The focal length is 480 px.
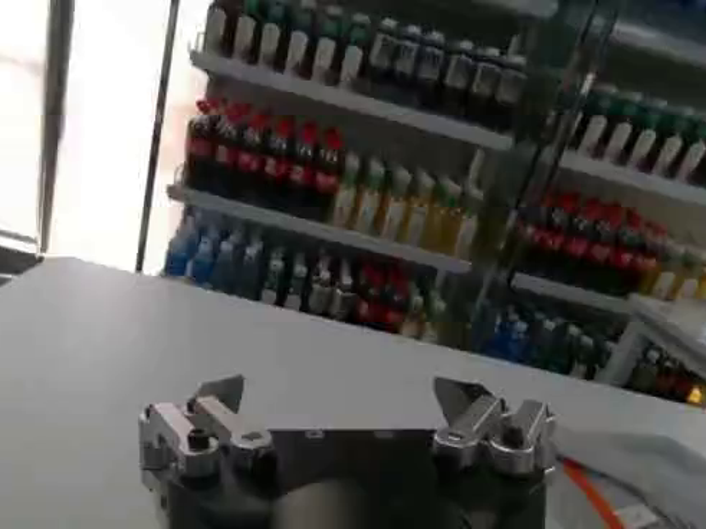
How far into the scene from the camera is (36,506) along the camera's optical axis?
0.266 metres

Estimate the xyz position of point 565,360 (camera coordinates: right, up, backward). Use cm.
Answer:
(65.5, -29.8, -152.5)

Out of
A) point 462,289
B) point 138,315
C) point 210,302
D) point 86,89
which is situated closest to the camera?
point 138,315

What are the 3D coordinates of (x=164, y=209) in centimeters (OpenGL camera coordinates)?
(-80.4, 23.5, -196.1)

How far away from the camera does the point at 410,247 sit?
1369 millimetres

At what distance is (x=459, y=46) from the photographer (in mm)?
1292

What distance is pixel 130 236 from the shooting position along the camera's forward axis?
202.2 centimetres

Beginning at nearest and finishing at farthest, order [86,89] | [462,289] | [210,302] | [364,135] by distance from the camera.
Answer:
[210,302] < [462,289] < [364,135] < [86,89]

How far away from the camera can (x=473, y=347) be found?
1.385 meters

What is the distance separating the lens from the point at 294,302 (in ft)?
4.587

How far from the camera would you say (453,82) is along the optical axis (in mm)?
1303

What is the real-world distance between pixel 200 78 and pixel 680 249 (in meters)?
1.582

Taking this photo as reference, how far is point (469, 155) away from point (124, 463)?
5.159ft

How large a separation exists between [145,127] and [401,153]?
105.0cm

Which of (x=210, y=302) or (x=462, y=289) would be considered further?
(x=462, y=289)

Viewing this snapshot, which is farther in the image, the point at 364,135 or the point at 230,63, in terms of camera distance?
the point at 364,135

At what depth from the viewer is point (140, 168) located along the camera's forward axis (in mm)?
1927

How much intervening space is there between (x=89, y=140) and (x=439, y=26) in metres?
1.420

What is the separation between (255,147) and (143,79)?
2.880ft

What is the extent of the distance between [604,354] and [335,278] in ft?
2.805

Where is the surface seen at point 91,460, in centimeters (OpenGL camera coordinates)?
(-18.1, -13.6, -30.9)

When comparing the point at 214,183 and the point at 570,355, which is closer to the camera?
the point at 214,183

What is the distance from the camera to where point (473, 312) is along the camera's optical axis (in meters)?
1.369
